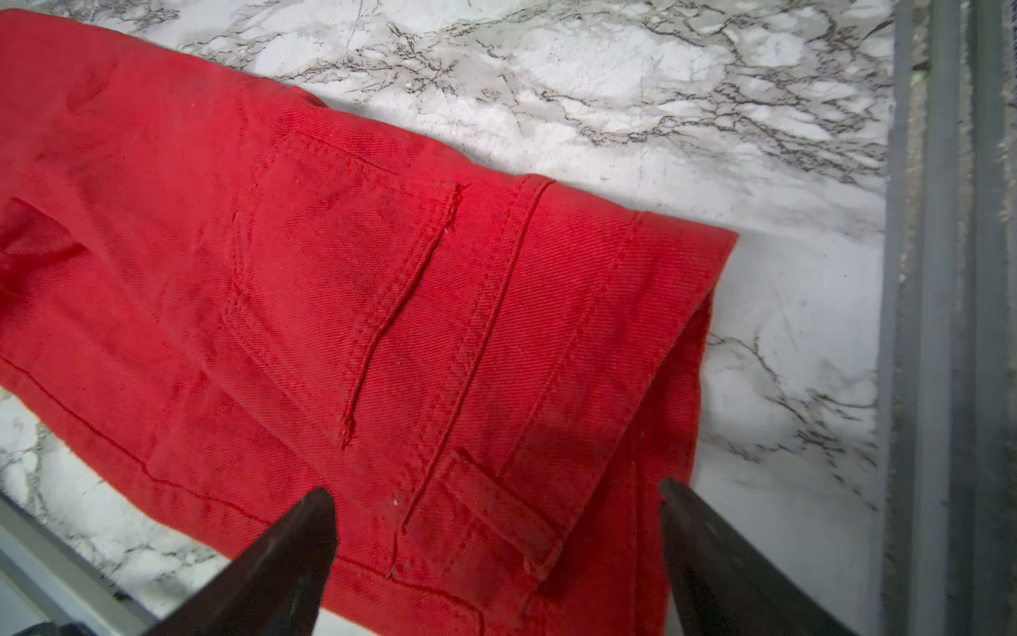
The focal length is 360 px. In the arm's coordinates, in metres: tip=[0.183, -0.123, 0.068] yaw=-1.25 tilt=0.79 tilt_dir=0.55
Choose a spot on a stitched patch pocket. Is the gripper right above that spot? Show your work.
Stitched patch pocket: at (340, 226)
Where the gripper would land: (520, 489)
Gap right in the picture ≈ -0.087 m
Gap up in the picture ≈ 0.107 m
Picture right, in the arm's axes = (cos(yaw), sin(yaw)) = (cos(-1.25), sin(-1.25)) = (0.315, -0.949)
Picture up, in the arm's axes = (-sin(yaw), cos(yaw)) = (0.949, 0.315)
Move = gap right × picture right + gap up × picture up = -0.087 × (0.315, -0.949) + 0.107 × (0.949, 0.315) = (0.074, 0.116) m
Target = tip + move = (0.183, -0.123) + (0.074, 0.116) = (0.257, -0.007) m
Distance to move = √(0.074² + 0.116²) = 0.138 m
Lined up (within 0.02 m)? 0.138 ≥ 0.02, so no
